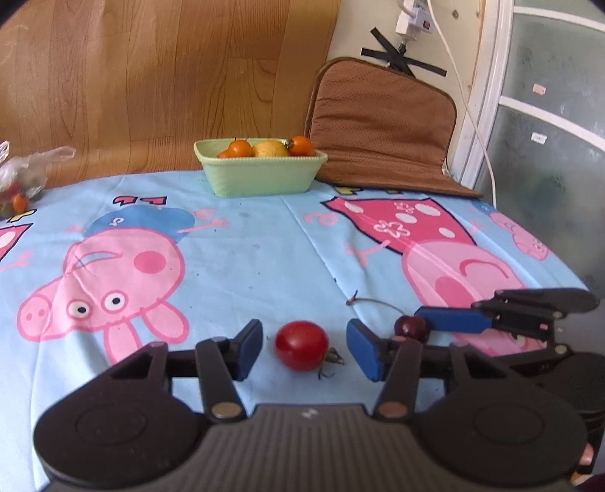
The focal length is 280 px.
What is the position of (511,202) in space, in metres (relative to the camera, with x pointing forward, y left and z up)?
(0.544, -0.488, 0.140)

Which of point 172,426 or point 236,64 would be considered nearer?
point 172,426

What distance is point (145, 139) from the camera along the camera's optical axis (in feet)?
1.368

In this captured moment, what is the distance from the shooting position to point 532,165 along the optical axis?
46.2cm

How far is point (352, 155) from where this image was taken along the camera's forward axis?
0.544m

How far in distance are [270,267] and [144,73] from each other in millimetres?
418

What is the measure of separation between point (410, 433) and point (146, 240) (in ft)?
0.881

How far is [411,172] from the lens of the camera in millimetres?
557

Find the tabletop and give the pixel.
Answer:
[246, 257]

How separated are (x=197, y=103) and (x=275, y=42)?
0.175 m

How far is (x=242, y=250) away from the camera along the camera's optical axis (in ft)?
0.818

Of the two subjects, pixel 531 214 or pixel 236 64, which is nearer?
pixel 236 64

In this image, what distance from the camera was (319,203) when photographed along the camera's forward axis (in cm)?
35.7

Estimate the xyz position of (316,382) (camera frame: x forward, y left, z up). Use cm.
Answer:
(15.4, -0.4, -7.1)

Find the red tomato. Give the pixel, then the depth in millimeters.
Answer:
[301, 344], 145 millimeters

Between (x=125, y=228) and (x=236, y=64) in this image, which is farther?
(x=236, y=64)

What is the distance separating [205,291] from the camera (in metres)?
0.200

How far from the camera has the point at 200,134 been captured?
1.488 ft

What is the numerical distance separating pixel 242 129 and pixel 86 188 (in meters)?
0.301
